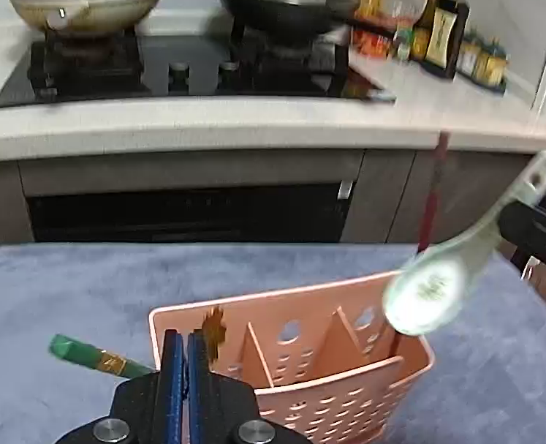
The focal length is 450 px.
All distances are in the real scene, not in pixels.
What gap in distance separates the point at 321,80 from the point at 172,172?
1.264 feet

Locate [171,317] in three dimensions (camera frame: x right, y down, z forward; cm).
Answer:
(-5.9, 5.7, 25.5)

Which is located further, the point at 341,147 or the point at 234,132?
the point at 341,147

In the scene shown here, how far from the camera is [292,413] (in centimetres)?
25.1

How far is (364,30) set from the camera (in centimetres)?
73.7

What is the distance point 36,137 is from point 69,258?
238 millimetres

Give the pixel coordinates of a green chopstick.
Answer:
[97,355]

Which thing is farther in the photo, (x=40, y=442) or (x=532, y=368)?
(x=532, y=368)

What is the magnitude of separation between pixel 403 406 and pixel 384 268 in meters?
0.19

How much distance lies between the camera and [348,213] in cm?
90.0

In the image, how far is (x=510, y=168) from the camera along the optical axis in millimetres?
964

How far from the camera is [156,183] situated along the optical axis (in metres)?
0.72

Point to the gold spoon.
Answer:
[212,332]

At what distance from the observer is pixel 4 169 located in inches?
24.04

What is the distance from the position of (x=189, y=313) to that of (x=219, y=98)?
569 mm

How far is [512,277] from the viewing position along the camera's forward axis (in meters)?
0.56

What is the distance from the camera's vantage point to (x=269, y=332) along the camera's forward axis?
296mm

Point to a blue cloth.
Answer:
(39, 336)

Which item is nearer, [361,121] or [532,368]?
[532,368]

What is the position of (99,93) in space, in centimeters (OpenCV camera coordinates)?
(-29.5, -22.5, 71.6)

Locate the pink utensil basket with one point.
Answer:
(331, 372)
